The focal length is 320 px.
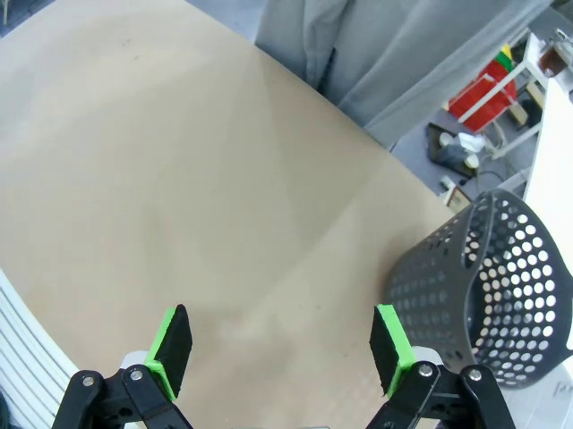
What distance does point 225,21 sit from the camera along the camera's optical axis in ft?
5.60

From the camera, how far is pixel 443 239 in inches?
13.41

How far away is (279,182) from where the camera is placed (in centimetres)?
48.6

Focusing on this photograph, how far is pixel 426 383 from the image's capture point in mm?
82

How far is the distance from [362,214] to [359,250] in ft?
0.20

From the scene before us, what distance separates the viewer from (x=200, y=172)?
0.46 meters

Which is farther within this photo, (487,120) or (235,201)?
(487,120)

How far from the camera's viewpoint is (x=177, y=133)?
47.1cm

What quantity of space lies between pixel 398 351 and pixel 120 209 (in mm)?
420

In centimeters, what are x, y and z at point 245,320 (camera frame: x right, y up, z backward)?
(-5.4, -12.7, -41.4)

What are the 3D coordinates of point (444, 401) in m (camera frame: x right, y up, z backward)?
(0.048, -0.055, -0.081)

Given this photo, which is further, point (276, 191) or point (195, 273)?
point (276, 191)

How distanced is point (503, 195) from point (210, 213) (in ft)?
1.29

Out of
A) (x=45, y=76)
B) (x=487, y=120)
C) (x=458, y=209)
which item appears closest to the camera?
(x=45, y=76)

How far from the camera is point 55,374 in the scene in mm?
433

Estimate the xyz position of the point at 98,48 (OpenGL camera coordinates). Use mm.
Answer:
(-361, 336, -485)

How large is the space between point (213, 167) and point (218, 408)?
0.34 metres

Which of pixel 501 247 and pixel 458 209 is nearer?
pixel 501 247

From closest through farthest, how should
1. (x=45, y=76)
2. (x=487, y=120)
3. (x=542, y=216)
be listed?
(x=45, y=76), (x=542, y=216), (x=487, y=120)

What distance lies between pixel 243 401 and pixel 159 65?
0.56 meters

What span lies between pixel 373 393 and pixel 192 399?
25.7 cm

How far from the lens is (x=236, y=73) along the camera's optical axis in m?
0.53

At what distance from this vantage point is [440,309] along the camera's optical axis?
0.31 metres
